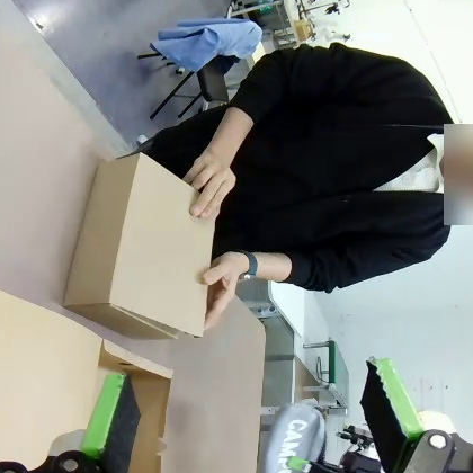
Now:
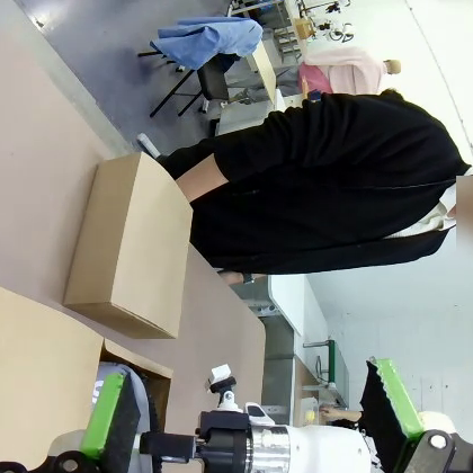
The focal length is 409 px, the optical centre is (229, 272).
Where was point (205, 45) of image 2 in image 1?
[205, 47]
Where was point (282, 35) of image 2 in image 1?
[281, 36]
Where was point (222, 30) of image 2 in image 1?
[221, 32]
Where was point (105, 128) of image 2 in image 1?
[104, 130]
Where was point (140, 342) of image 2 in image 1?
[139, 343]
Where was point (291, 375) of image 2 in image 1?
[291, 376]
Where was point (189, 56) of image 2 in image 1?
[189, 58]
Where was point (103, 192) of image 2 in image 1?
[102, 193]
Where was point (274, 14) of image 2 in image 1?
[273, 15]
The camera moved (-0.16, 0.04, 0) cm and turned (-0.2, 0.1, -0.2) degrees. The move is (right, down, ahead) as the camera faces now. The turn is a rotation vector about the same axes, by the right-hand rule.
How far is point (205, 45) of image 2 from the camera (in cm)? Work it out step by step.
Match in image 1: (205, 47)
Lens distortion: too large to triangulate
Depth ≈ 206.9 cm
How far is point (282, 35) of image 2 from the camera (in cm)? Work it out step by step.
Match in image 1: (281, 36)
Lens distortion: too large to triangulate
Depth ≈ 351.5 cm
